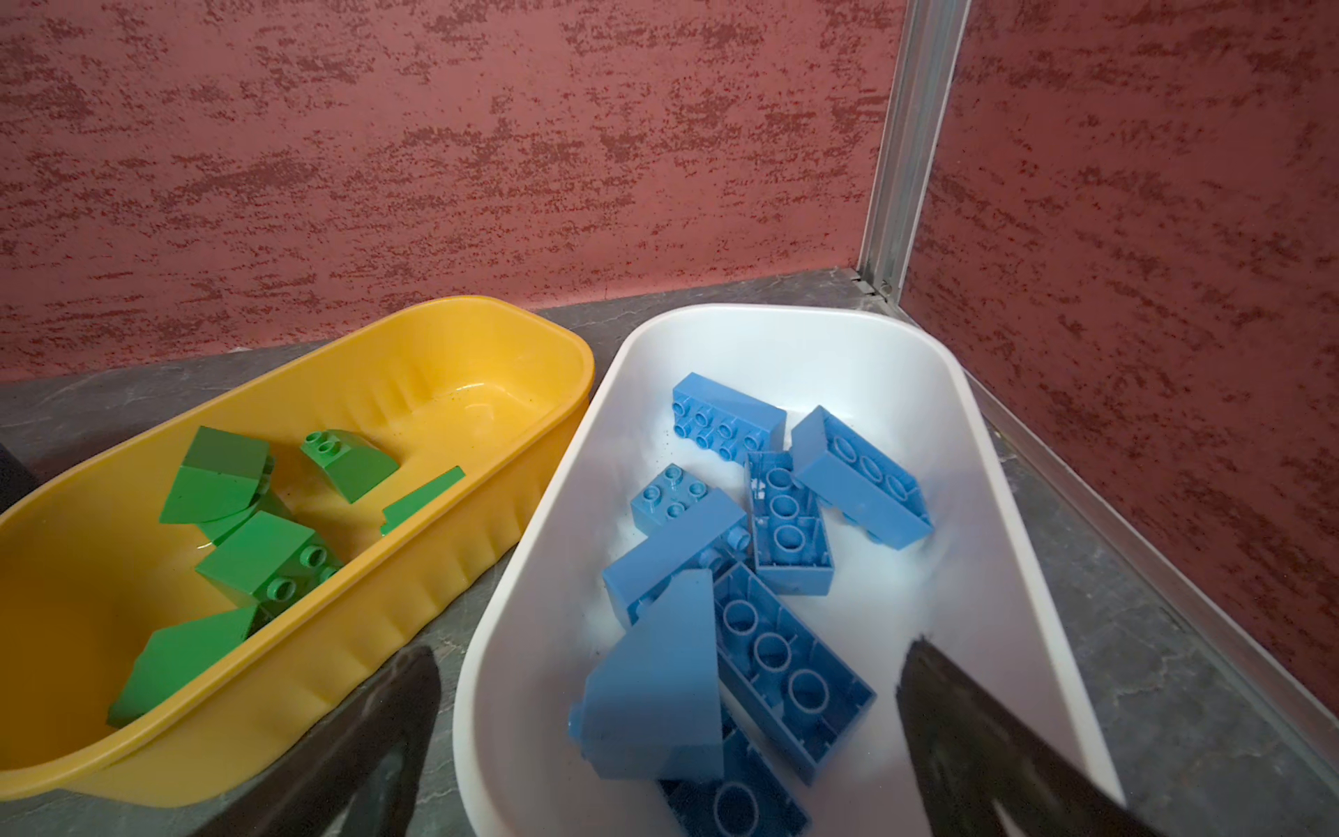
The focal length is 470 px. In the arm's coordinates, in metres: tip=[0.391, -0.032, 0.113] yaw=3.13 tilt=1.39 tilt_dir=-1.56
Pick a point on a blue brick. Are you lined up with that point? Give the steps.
Blue brick: pixel (792, 684)
Spot straight below the gripper: (675, 773)
Offset right in the image: about 0.040 m
Offset up in the image: about 0.030 m
Image right, in the arm's axes = (cos(yaw), sin(yaw)) = (cos(3.13), sin(3.13)) = (-1.000, 0.012)
Image up, in the arm's axes = (-sin(yaw), cos(yaw)) = (-0.012, -1.000)
Move = offset right * image right + offset up * image up = 0.040 * (-1.000, 0.012) + 0.030 * (-0.012, -1.000) = (-0.040, -0.030) m
Goal = tip + move = (0.391, -0.032) + (-0.040, -0.030) = (0.351, -0.062) m
Distance to move = sqrt((-0.040)^2 + (-0.030)^2) = 0.050 m
Lined up (within 0.02 m)? 0.050 >= 0.02, so no
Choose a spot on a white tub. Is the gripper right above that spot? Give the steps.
White tub: pixel (959, 588)
Spot straight below the gripper: (675, 773)
Offset right in the image: about 0.107 m
Offset up in the image: about 0.057 m
Image right, in the arm's axes = (cos(yaw), sin(yaw)) = (cos(3.13), sin(3.13)) = (-1.000, 0.012)
Image up, in the arm's axes = (-sin(yaw), cos(yaw)) = (-0.012, -1.000)
Move = offset right * image right + offset up * image up = 0.107 * (-1.000, 0.012) + 0.057 * (-0.012, -1.000) = (-0.108, -0.056) m
Goal = tip + move = (0.391, -0.032) + (-0.108, -0.056) = (0.283, -0.088) m
Distance to move = sqrt((-0.108)^2 + (-0.056)^2) = 0.122 m
Lined up (within 0.02 m)? 0.122 >= 0.02, so no
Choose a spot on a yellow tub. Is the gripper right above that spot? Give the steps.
Yellow tub: pixel (457, 381)
Spot straight below the gripper: (675, 773)
Offset right in the image: about -0.149 m
Offset up in the image: about 0.232 m
Image right, in the arm's axes = (cos(yaw), sin(yaw)) = (cos(3.13), sin(3.13)) = (-1.000, 0.012)
Image up, in the arm's axes = (-sin(yaw), cos(yaw)) = (-0.012, -1.000)
Move = offset right * image right + offset up * image up = -0.149 * (-1.000, 0.012) + 0.232 * (-0.012, -1.000) = (0.146, -0.234) m
Goal = tip + move = (0.391, -0.032) + (0.146, -0.234) = (0.537, -0.266) m
Distance to move = sqrt(0.146^2 + (-0.234)^2) = 0.276 m
Lined up (within 0.02 m)? 0.276 >= 0.02, so no
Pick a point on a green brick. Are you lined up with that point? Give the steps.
Green brick: pixel (351, 460)
Spot straight below the gripper: (675, 773)
Offset right in the image: about -0.180 m
Offset up in the image: about 0.151 m
Image right, in the arm's axes = (cos(yaw), sin(yaw)) = (cos(3.13), sin(3.13)) = (-1.000, 0.012)
Image up, in the arm's axes = (-sin(yaw), cos(yaw)) = (-0.012, -1.000)
Move = offset right * image right + offset up * image up = -0.180 * (-1.000, 0.012) + 0.151 * (-0.012, -1.000) = (0.178, -0.153) m
Goal = tip + move = (0.391, -0.032) + (0.178, -0.153) = (0.569, -0.185) m
Distance to move = sqrt(0.178^2 + (-0.153)^2) = 0.235 m
Lined up (within 0.02 m)? 0.235 >= 0.02, so no
